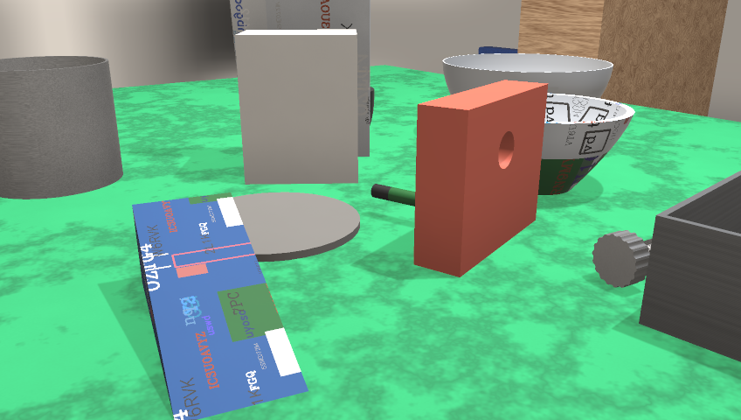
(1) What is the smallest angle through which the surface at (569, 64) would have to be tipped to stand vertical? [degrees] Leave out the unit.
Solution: 9
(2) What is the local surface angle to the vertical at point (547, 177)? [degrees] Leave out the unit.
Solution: 36
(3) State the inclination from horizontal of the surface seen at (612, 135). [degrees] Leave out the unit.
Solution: 64
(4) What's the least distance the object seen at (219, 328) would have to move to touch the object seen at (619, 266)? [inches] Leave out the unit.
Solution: 5.7
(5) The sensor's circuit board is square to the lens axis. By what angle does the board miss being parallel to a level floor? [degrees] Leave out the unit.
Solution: 71
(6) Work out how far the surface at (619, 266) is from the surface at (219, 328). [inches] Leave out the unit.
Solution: 6.7
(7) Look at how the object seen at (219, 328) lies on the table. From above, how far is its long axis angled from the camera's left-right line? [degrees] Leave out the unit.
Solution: 66
